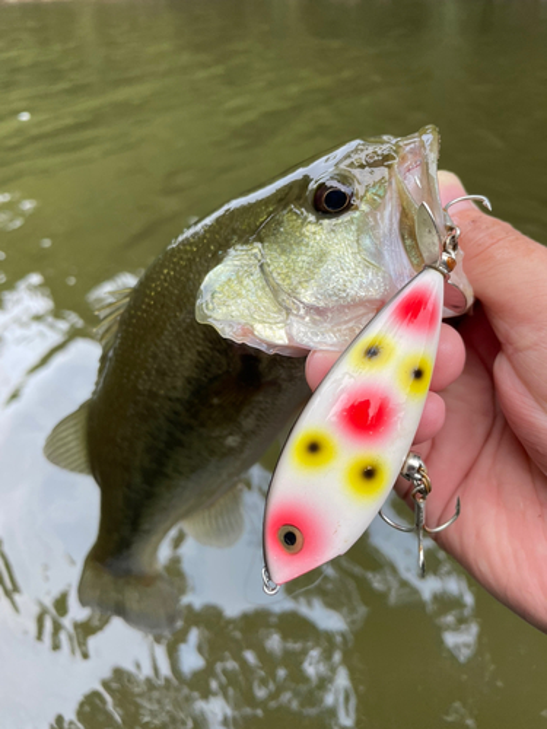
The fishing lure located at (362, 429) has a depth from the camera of 18 cm.
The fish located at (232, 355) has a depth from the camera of 23 cm.
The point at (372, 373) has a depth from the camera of 18 cm.
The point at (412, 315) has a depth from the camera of 18 cm.
